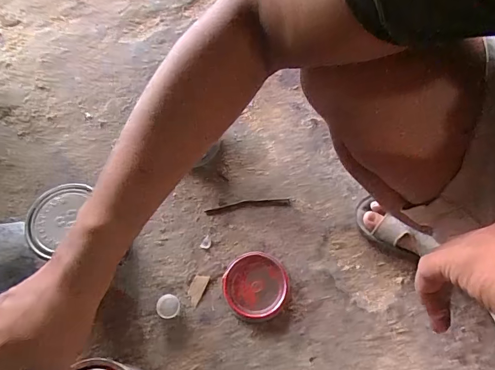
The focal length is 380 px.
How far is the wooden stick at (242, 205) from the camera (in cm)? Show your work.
Endpoints: (204, 210), (291, 200)
Physical span ≈ 14.8 cm
Span in the image = sqrt((291 - 204)^2 + (210 - 200)^2) = 88 px
Distance = focal length * physical span / span in the image = 380 * 14.8 / 88 = 63.9 cm
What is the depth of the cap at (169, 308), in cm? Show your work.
Endpoints: (168, 293), (168, 319)
Physical span ≈ 3.8 cm
Span in the image = 319 - 293 = 26 px
Distance = focal length * physical span / span in the image = 380 * 3.8 / 26 = 55.5 cm
